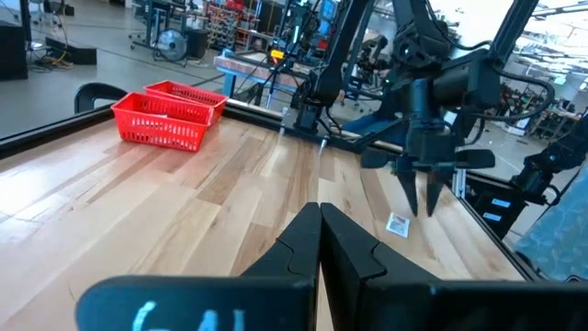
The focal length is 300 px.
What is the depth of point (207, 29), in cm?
383.5
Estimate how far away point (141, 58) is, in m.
4.026
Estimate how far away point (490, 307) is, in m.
0.036
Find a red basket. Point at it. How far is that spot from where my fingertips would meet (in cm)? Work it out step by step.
Where the fingertips would meet: pixel (323, 221), depth: about 11.0 cm
Red basket: pixel (160, 120), depth: about 48.0 cm
Forward = object depth - fingertip depth = 48.0 - 11.0 = 37.0 cm
Right of the fingertips: about -23.0 cm
Down from the fingertips: about -9.7 cm
Straight-line distance = sqrt(forward^2 + right^2 + down^2) = sqrt(37.0^2 + (-23.0)^2 + (-9.7)^2) = 44.6 cm
